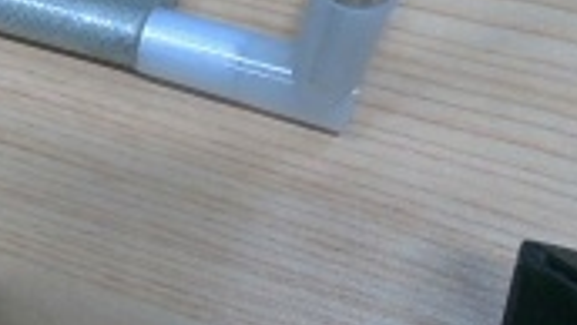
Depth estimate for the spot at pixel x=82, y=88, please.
12.6 centimetres

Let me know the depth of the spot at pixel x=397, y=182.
12.7 centimetres

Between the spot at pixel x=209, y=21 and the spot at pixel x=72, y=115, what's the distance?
2.9 centimetres

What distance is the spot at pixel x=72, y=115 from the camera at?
12.2 centimetres

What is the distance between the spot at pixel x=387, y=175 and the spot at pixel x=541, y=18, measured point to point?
5.0 centimetres

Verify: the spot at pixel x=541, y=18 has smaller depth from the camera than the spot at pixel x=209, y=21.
no

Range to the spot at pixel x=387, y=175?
12.7 centimetres

